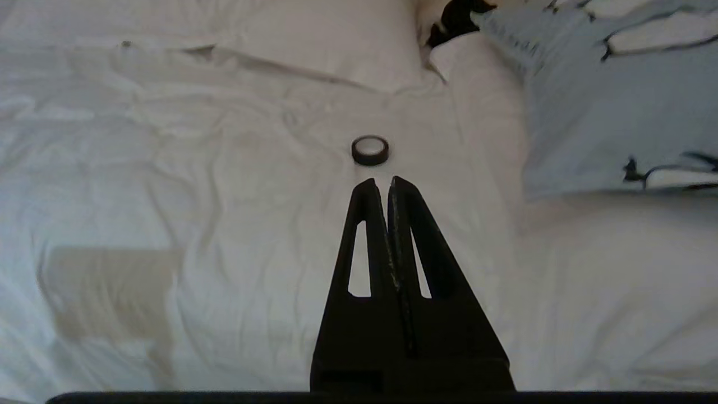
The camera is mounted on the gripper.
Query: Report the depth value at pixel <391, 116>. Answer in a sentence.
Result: That's 65.5 centimeters.
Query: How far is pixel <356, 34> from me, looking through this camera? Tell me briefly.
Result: Roughly 75.0 centimeters from the viewpoint.
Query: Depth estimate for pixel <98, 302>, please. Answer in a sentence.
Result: Its depth is about 35.6 centimeters.
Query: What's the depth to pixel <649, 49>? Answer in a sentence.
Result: The depth is 30.2 centimeters.
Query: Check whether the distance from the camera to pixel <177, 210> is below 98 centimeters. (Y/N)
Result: Y.
